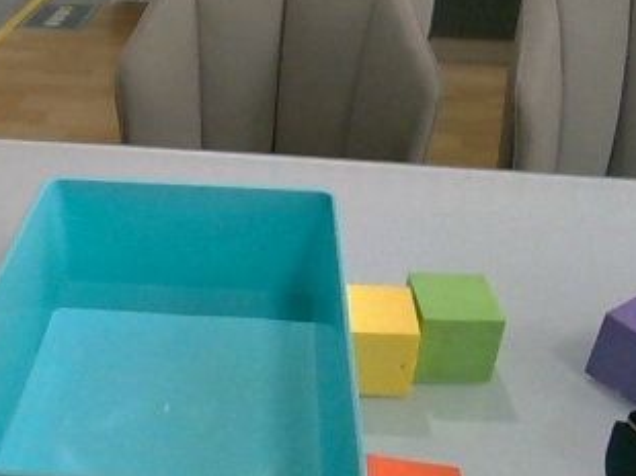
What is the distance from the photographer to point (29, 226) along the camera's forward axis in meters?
0.591

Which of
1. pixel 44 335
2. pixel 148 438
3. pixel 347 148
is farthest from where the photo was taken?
pixel 347 148

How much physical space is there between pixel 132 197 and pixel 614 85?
700 millimetres

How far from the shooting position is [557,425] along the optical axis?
0.618 metres

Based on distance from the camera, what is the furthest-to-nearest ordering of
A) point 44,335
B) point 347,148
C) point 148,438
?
point 347,148 → point 44,335 → point 148,438

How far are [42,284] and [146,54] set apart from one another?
1.452 ft

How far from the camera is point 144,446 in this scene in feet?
1.812

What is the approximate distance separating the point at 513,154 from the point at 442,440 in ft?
1.912

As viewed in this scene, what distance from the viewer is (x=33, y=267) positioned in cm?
60.4

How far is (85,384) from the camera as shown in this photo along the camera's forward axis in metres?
0.600

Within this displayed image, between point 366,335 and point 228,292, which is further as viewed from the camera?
point 228,292

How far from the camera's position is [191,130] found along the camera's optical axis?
41.34 inches

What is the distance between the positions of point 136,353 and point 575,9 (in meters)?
0.731

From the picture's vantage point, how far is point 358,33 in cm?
102.2

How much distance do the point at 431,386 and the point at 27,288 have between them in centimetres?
31.6

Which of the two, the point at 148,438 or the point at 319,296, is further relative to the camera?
the point at 319,296

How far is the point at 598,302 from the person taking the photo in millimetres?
766

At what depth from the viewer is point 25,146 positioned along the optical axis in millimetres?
974

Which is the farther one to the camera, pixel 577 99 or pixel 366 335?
pixel 577 99

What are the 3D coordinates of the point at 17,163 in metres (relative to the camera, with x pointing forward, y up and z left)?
(0.935, 0.089, 0.356)

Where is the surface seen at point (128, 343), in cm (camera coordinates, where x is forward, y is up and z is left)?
(64.6, -8.5, 15.3)

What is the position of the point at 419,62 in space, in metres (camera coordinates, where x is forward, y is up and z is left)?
(1.016, 0.210, -0.118)

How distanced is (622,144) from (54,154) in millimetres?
729
